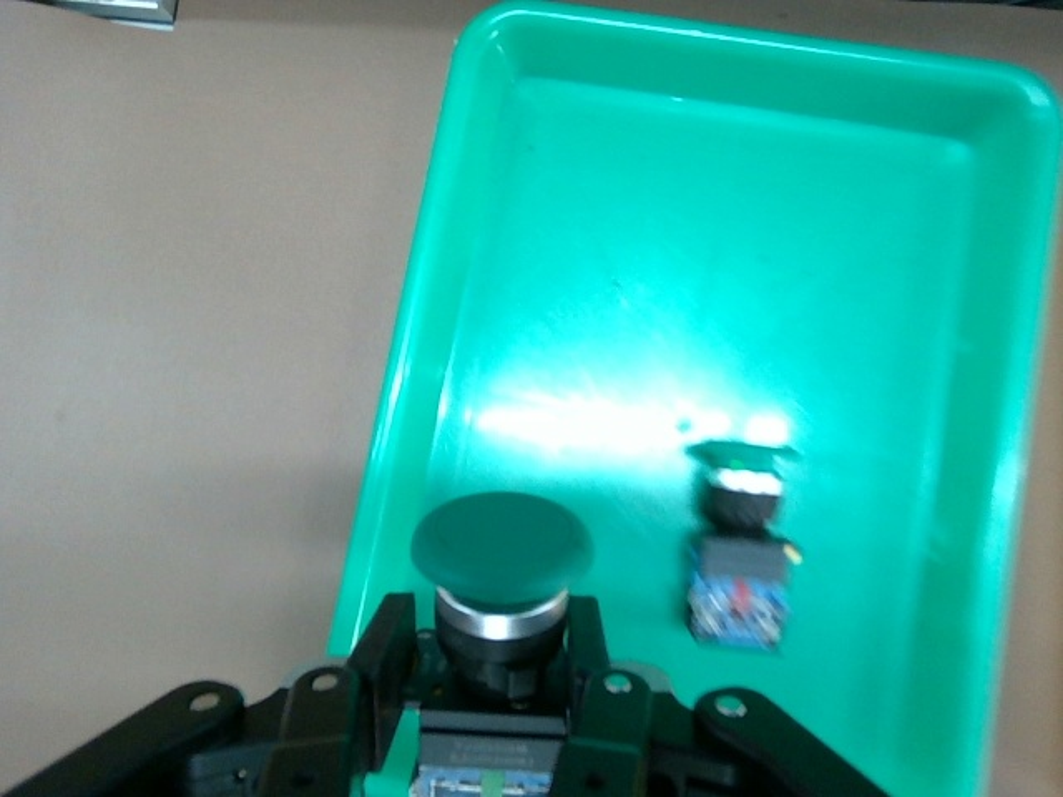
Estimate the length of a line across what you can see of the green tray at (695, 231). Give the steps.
True size ~ 25.3 cm
Edges: (398, 314), (1026, 445)
Apparent size = sqrt((1026 - 398)**2 + (445 - 314)**2) = 642 px
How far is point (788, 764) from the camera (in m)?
0.094
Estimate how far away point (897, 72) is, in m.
0.258
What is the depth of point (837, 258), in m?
0.281
